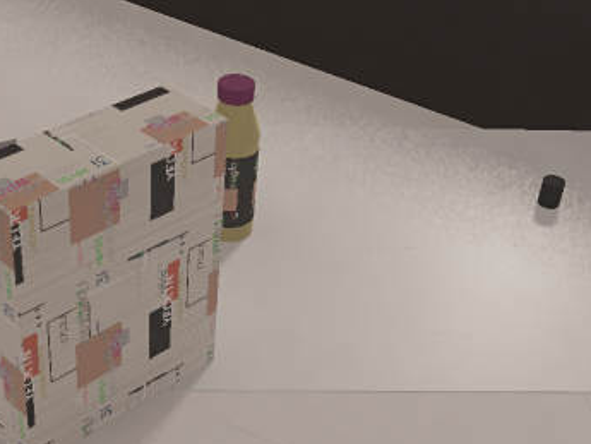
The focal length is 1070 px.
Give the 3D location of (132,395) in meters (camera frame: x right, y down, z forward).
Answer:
(-0.114, 0.121, 0.740)

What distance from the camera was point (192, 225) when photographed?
0.706 metres

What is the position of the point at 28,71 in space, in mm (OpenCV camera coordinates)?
(-289, -164, 1158)

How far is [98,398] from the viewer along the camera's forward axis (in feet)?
2.337

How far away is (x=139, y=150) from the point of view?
2.110ft

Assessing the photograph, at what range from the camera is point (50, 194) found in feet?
1.955

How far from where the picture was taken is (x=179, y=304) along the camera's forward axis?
73.4cm

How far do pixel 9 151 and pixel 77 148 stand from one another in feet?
0.133

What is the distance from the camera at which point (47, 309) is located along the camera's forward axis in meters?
0.635

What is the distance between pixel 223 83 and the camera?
0.863 metres

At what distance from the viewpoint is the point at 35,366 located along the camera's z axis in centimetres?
64.9

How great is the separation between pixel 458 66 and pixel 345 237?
0.545 metres

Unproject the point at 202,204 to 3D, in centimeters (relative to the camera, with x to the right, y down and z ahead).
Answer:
(-6.1, -1.1, 70.5)

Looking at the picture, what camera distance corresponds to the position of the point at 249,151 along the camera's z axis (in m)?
0.882
